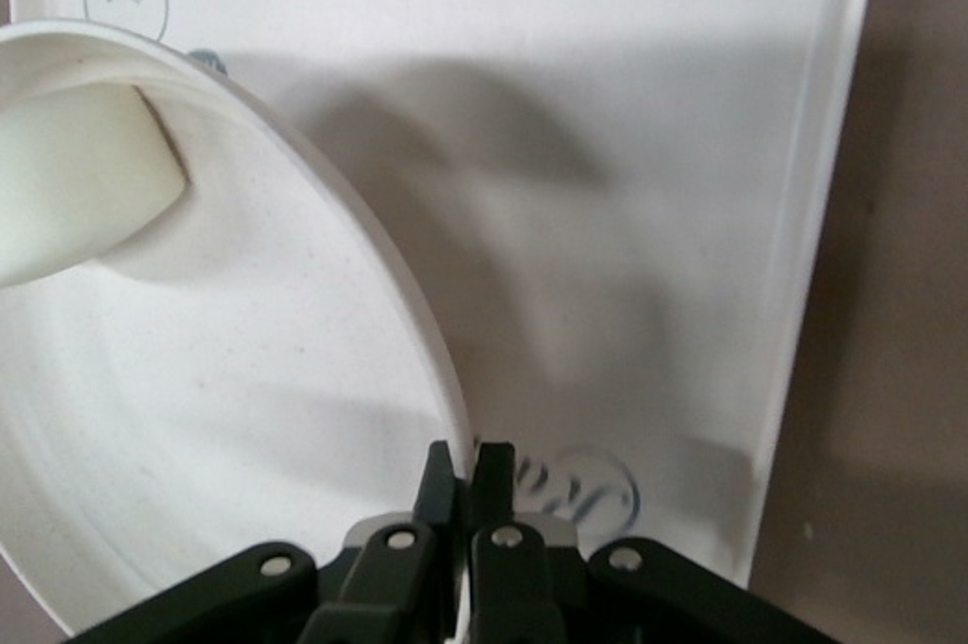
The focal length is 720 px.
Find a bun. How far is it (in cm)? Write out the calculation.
Pixel: (47, 184)
Opposite edges: (7, 107), (84, 261)
Apparent size = sqrt((84 - 7)**2 + (261 - 107)**2) = 172 px
Real size ~ 4.0 cm
Depth = focal length * real size / apparent size = 720 * 4.0 / 172 = 16.7 cm
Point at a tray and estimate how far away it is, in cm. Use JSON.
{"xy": [663, 50], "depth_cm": 15.9}
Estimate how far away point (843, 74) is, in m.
0.136
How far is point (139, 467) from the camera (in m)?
0.226
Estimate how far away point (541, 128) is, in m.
0.178
